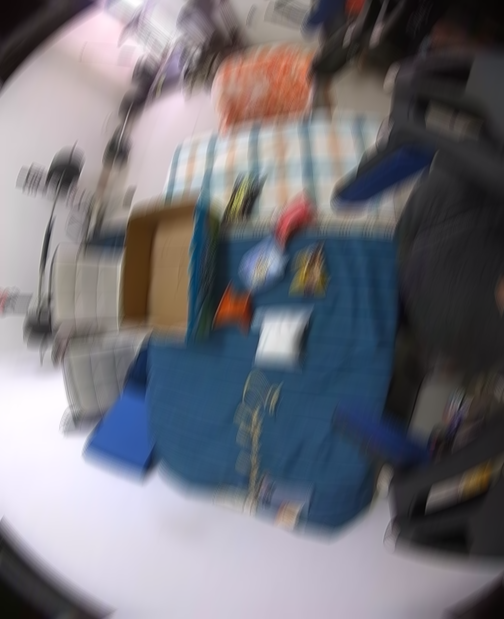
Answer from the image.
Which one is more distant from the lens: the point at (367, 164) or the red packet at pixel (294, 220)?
The red packet at pixel (294, 220).
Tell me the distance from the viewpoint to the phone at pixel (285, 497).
50.4 centimeters.
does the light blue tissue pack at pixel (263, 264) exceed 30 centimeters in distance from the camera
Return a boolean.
True
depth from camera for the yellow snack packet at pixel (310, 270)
47.5 centimeters.
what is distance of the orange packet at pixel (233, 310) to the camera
53.1 centimeters.
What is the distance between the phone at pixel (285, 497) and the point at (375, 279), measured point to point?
62.0 centimeters.
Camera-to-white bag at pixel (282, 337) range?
48.5 centimeters.
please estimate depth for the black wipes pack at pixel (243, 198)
54.0 centimeters.
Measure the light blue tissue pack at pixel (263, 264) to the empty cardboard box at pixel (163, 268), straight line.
31.8 centimeters.
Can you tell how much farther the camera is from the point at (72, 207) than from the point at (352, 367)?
102.8 centimeters.
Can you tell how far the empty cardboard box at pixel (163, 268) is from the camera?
64.5 centimeters.
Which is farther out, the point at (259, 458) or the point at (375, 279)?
The point at (259, 458).
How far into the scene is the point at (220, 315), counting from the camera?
54.3 centimeters.
